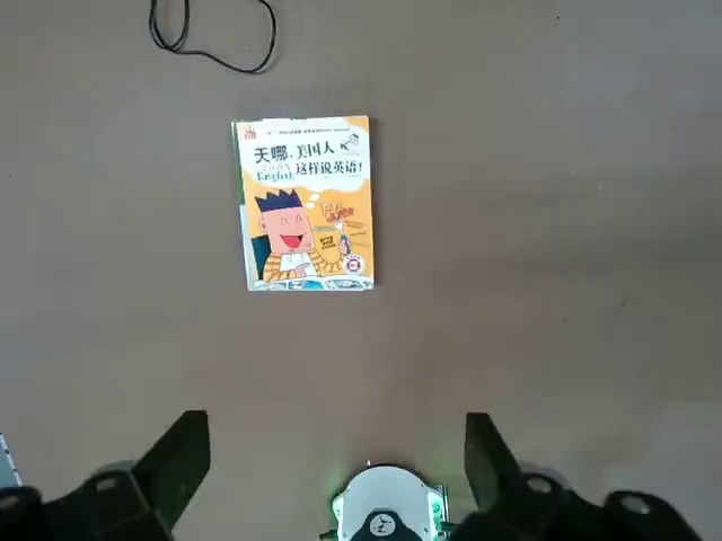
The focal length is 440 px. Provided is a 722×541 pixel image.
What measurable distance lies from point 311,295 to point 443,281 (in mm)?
198

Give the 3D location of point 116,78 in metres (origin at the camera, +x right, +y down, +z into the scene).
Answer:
(-0.337, -0.272, 0.593)

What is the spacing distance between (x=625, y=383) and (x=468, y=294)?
291 mm

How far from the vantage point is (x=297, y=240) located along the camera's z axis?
0.622 m

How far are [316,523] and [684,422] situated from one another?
0.642m

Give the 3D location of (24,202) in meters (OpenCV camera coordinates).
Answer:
(-0.506, -0.111, 0.647)

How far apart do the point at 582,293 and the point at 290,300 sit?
1.425 ft

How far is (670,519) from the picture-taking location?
0.085 m

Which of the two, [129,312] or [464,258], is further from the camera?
[129,312]

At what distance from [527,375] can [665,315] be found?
0.218 meters

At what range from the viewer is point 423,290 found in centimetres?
65.2

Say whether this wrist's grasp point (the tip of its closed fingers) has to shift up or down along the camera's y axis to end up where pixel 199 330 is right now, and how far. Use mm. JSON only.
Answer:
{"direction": "down", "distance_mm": 35}

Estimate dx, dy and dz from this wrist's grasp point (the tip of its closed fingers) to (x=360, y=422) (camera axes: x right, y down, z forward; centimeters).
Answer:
(0.4, 19.0, 56.7)

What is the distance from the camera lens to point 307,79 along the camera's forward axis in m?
0.580

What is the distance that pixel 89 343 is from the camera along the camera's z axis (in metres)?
0.708

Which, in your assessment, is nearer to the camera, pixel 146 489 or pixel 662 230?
pixel 146 489

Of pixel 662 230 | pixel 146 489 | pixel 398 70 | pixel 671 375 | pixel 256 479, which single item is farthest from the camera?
pixel 256 479

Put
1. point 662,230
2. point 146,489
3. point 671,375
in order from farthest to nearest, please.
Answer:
1. point 671,375
2. point 662,230
3. point 146,489

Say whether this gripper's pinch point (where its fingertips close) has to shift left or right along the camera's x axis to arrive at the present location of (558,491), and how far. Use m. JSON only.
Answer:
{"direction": "right", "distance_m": 0.051}

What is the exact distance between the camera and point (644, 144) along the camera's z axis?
57.9 cm

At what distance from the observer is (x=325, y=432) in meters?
0.732

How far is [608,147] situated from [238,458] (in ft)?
2.470

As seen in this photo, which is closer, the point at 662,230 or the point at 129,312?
the point at 662,230

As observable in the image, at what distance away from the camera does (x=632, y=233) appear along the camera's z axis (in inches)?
24.11

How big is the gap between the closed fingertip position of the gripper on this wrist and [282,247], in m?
0.492

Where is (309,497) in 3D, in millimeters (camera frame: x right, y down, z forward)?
(-95, 393, 773)

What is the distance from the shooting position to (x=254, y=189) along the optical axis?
1.972 ft
